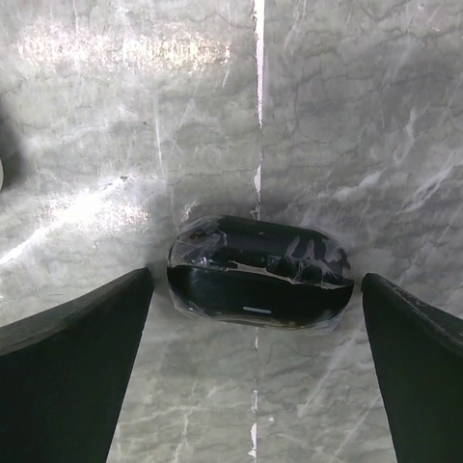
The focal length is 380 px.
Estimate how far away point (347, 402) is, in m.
0.179
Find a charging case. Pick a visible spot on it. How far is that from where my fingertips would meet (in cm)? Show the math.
Where the fingertips would meet: at (255, 278), depth ≈ 14.9 cm
Charging case: at (254, 300), depth ≈ 12.8 cm
Forward = object depth - fingertip depth = 12.8 - 14.9 = -2.1 cm
Right of the fingertips ≈ 0.0 cm
Down from the fingertips ≈ 0.5 cm
Distance = √(forward² + right² + down²) = √((-2.1)² + 0.0² + 0.5²) = 2.2 cm
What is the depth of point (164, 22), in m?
0.120
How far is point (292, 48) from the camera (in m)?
0.124
